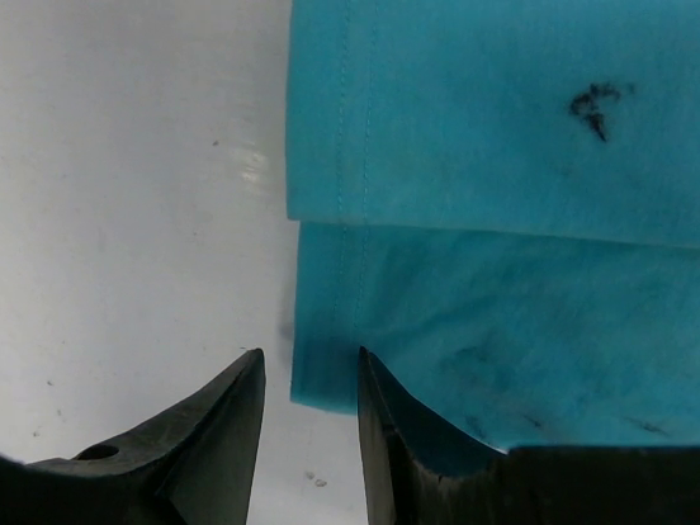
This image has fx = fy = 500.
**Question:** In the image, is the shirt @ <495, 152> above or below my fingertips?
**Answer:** Above.

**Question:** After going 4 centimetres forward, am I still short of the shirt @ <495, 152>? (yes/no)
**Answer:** No.

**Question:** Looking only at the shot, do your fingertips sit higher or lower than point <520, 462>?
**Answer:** Higher.

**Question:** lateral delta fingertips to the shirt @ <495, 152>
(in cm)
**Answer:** right by 4

